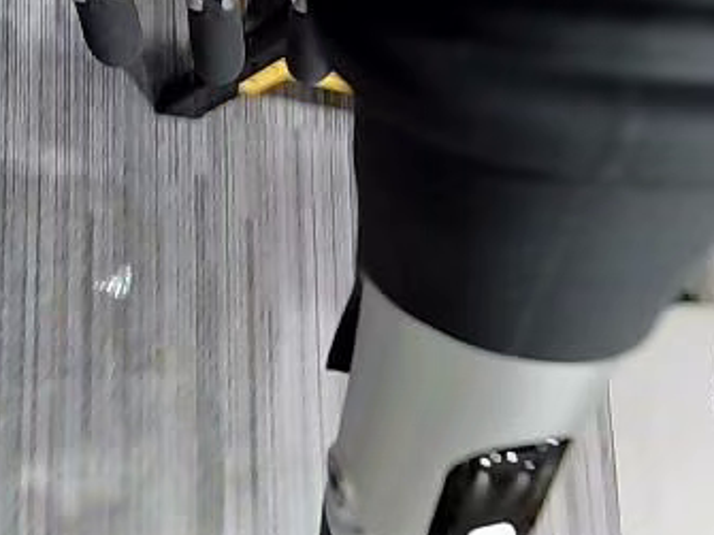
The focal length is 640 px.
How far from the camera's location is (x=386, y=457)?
0.318 feet

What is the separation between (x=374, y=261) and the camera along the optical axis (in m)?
0.083

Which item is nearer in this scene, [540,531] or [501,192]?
[501,192]

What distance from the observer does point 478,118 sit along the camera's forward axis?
0.201 feet

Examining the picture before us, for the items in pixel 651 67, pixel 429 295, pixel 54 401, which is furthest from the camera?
pixel 54 401

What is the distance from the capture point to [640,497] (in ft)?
3.580

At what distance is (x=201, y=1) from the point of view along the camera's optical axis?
0.478 ft

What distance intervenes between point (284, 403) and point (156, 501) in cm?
17.0

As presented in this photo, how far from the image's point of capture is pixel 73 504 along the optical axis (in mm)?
578

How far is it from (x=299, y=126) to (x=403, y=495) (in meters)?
0.717

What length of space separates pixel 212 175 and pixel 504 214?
0.655 meters

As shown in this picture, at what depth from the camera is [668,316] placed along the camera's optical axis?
3.482 ft

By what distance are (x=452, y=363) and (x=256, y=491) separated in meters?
0.667

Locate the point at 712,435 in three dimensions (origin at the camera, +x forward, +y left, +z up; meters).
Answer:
(1.009, -0.517, -0.243)

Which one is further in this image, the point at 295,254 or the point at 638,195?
the point at 295,254

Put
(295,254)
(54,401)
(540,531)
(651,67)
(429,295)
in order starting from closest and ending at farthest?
(651,67) < (429,295) < (54,401) < (295,254) < (540,531)

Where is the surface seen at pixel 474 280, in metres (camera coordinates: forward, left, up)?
(0.074, -0.013, -0.001)

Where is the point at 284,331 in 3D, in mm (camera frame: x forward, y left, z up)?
(733, 85, -72)

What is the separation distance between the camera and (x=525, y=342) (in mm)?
79

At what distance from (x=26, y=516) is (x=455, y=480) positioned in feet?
1.915

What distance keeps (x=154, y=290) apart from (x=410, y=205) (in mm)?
603

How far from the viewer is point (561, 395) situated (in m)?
0.085

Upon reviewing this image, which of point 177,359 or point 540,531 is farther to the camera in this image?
point 540,531
